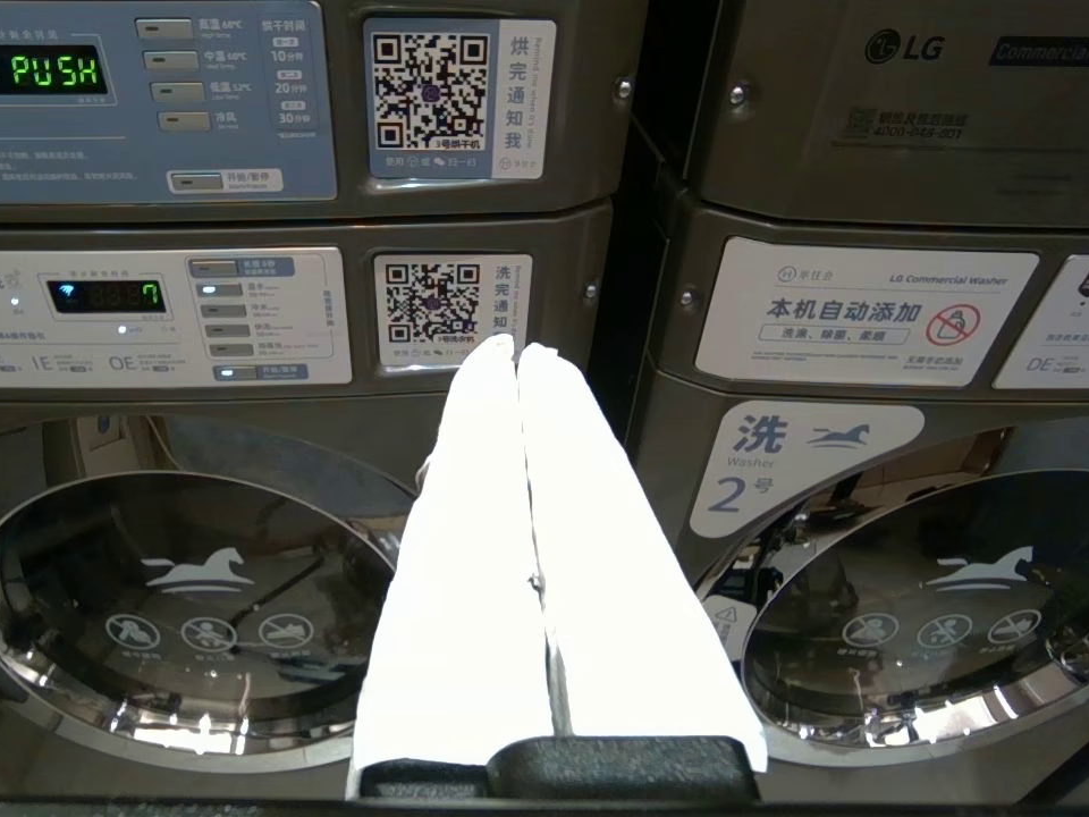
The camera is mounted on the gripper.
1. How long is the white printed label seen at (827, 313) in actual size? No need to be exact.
8 inches.
